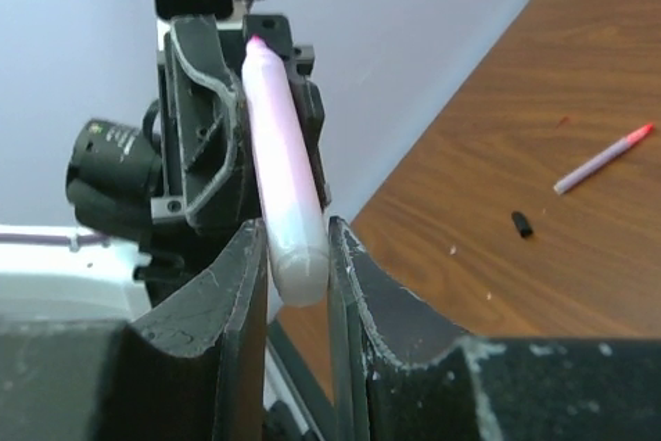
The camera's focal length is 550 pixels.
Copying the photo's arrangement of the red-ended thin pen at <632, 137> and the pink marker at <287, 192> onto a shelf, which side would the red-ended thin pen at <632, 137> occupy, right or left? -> right
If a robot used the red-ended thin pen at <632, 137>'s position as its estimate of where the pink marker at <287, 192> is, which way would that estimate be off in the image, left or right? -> right
